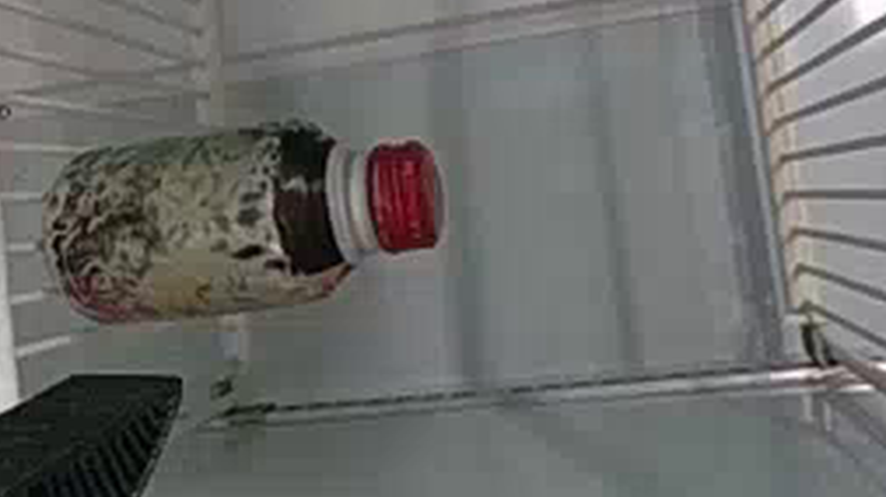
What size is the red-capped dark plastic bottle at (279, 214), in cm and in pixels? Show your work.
Physical size ≈ 13.4 cm
Opposite edges: (43, 247), (438, 193)
Size in pixels = √((438 − 43)² + (247 − 193)²) = 399 px
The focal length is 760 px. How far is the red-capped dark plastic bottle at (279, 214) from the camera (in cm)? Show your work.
Distance from the camera = focal length × physical size ÷ size in pixels = 760 × 13.4 ÷ 399 = 25.5 cm
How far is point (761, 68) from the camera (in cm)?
35.5
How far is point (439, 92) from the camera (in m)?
0.411
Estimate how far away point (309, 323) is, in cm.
41.2
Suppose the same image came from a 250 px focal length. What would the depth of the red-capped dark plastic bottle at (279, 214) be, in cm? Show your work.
Distance from the camera = focal length × physical size ÷ size in pixels = 250 × 13.4 ÷ 399 = 8.4 cm
